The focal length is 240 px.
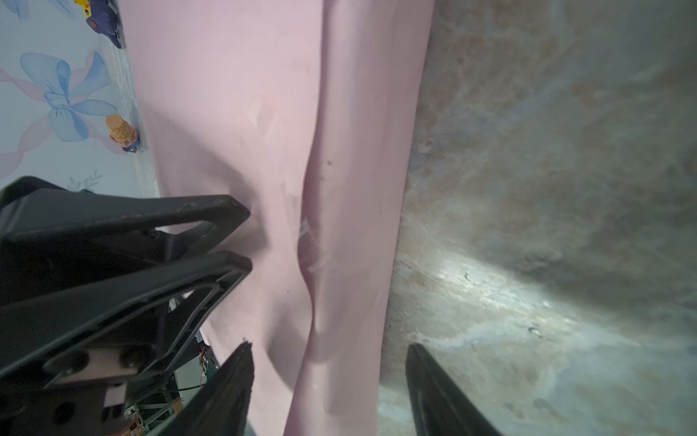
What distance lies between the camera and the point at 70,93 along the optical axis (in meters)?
0.477

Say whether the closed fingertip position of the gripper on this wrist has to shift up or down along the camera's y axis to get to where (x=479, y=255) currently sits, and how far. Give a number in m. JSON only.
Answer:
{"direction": "up", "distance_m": 0.034}

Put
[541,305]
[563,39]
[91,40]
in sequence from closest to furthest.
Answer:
[563,39], [541,305], [91,40]

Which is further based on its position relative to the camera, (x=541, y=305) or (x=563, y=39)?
(x=541, y=305)

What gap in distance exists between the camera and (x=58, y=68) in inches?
18.10

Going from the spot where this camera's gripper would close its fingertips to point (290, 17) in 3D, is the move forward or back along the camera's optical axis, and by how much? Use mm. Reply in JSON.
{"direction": "back", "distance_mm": 39}

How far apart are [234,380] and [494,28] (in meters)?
0.154

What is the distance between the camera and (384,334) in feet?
0.558

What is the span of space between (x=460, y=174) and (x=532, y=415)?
11.7cm

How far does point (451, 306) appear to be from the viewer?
134mm

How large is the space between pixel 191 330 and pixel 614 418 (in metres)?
0.186

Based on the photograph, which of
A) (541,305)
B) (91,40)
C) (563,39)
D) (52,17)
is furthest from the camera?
(91,40)

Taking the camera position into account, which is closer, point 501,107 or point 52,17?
point 501,107

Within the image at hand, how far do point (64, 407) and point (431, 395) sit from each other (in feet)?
0.457

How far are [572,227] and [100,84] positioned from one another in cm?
75.5

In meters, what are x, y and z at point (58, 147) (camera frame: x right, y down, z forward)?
(-0.540, -0.130, 0.479)

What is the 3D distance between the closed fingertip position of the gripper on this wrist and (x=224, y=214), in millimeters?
69

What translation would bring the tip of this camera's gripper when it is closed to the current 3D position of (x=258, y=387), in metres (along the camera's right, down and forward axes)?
(-0.044, 0.040, 0.045)

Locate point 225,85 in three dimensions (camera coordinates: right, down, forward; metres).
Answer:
(-0.033, -0.039, 0.076)

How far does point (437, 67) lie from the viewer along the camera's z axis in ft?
0.365

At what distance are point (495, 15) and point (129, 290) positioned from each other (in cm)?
16.3

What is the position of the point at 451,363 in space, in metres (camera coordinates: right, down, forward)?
(0.069, 0.079, 0.142)

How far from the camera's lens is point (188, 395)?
0.503 m

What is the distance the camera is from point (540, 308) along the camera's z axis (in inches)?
4.24

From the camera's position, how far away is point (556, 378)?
11.0 cm

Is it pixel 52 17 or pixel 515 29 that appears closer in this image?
pixel 515 29

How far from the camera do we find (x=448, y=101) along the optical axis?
0.366 ft
